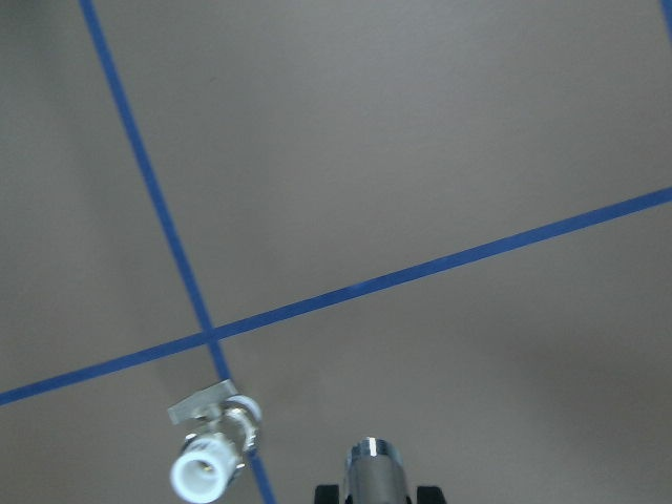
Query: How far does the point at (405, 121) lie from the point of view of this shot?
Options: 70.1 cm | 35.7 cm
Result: 35.7 cm
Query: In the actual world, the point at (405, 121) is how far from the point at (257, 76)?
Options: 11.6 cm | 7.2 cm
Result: 11.6 cm
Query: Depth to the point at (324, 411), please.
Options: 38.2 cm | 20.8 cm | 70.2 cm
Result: 38.2 cm
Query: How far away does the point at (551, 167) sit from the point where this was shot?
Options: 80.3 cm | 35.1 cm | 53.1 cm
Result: 35.1 cm
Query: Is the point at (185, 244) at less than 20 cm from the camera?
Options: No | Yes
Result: No
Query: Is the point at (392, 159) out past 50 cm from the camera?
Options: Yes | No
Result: No
